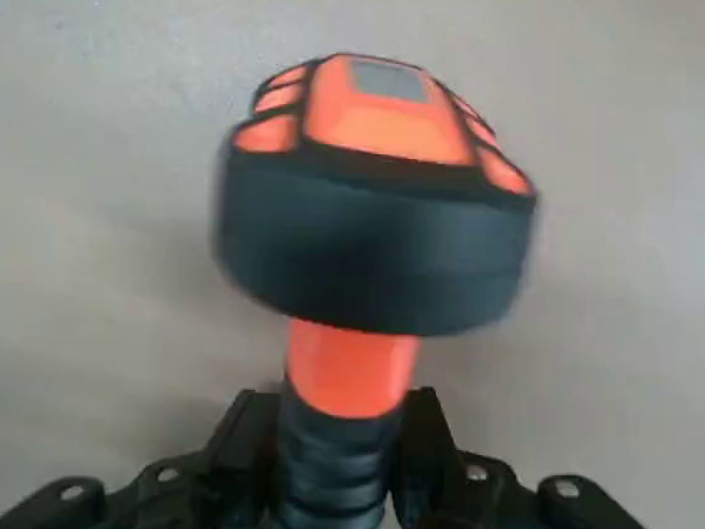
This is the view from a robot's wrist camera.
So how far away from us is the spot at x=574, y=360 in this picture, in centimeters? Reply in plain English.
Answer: Along the camera's viewing axis, the spot at x=574, y=360 is 18.6 centimeters out.
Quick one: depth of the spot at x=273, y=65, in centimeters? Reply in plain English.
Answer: The spot at x=273, y=65 is at a depth of 16.7 centimeters.
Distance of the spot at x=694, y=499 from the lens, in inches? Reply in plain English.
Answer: The estimated depth of the spot at x=694, y=499 from the camera is 7.8 inches.
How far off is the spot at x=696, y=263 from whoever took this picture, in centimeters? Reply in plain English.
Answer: The distance from the camera to the spot at x=696, y=263 is 18.1 centimeters.
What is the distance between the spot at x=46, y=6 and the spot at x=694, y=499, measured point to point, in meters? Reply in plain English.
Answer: Taking depth into account, the spot at x=46, y=6 and the spot at x=694, y=499 are 0.308 meters apart.
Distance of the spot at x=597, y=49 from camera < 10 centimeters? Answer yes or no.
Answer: No
